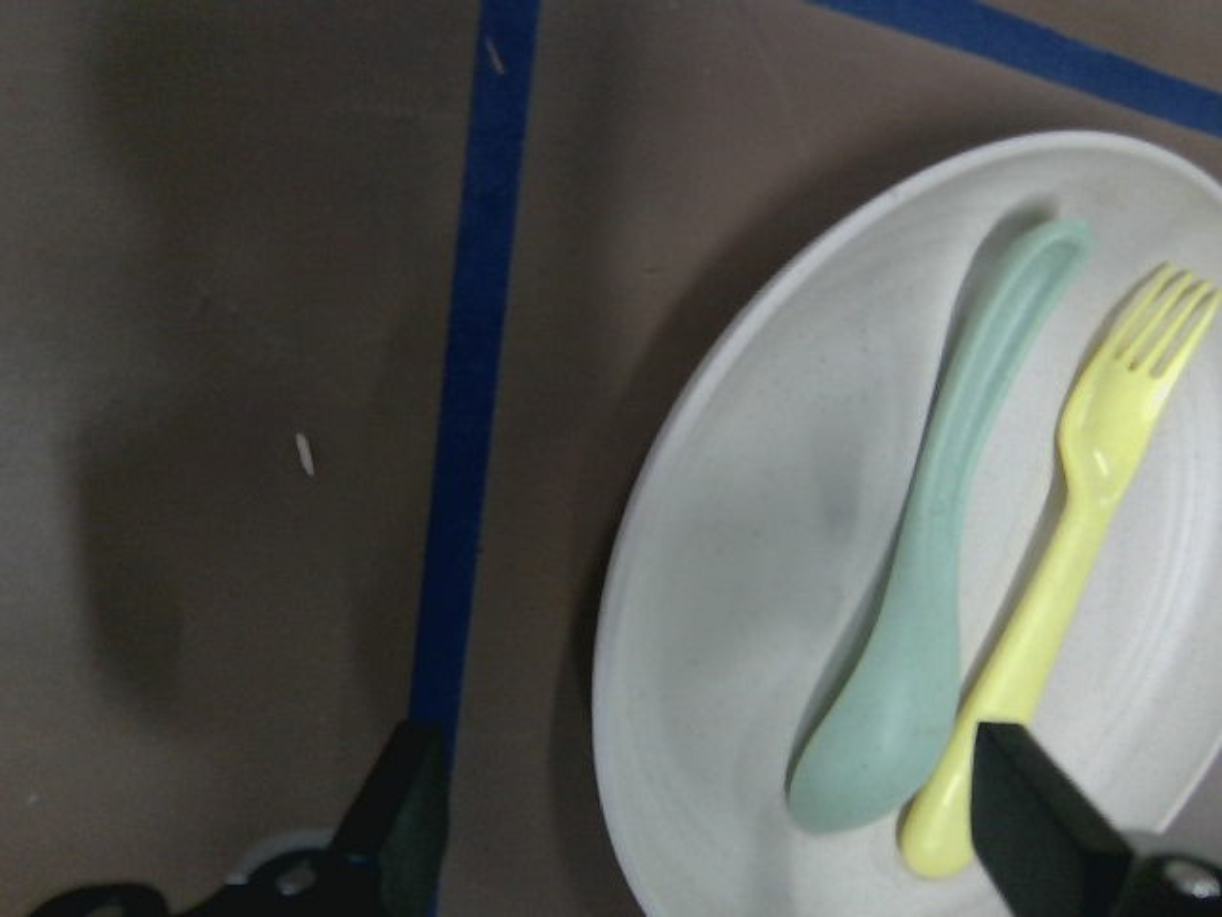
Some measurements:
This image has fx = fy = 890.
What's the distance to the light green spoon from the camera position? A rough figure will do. Roughly 212 millimetres
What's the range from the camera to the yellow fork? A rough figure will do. Roughly 217 millimetres
